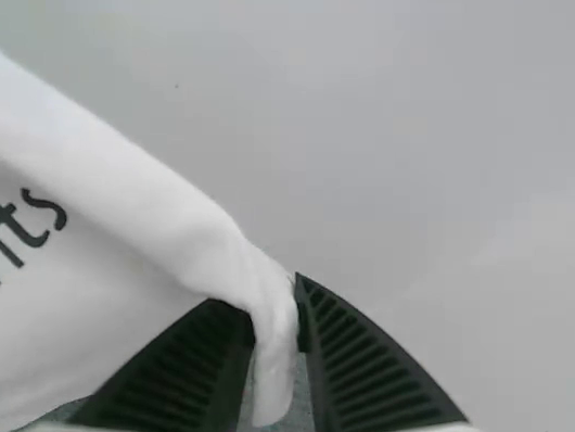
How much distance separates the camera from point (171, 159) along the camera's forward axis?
0.552 m

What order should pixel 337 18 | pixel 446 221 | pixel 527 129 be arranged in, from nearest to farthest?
pixel 337 18 → pixel 527 129 → pixel 446 221

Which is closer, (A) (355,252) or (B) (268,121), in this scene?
(B) (268,121)

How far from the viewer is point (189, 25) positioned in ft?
1.486

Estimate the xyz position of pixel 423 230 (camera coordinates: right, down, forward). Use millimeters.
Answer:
(172, 19, 609)

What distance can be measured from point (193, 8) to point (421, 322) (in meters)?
0.461

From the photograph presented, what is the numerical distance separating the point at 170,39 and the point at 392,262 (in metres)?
0.382

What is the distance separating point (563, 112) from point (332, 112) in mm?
234

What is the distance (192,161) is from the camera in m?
0.553

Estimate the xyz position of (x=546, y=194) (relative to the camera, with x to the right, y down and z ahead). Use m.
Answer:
(0.287, -0.023, 0.529)

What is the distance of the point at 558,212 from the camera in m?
0.531

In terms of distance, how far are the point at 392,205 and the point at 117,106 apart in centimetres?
32.4

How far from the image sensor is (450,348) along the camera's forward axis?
0.609 metres

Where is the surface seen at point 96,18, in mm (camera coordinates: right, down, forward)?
(-174, -180, 456)

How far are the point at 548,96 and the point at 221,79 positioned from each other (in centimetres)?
32.5

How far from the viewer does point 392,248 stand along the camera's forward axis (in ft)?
2.067

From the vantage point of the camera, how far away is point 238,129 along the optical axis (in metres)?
0.524

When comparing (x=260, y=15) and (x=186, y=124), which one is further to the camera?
(x=186, y=124)

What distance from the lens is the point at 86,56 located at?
48.0cm

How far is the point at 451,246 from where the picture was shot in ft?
2.034

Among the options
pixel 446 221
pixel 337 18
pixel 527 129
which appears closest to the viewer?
pixel 337 18

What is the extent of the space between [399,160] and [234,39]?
0.712 ft

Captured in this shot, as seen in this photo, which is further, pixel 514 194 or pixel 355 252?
pixel 355 252
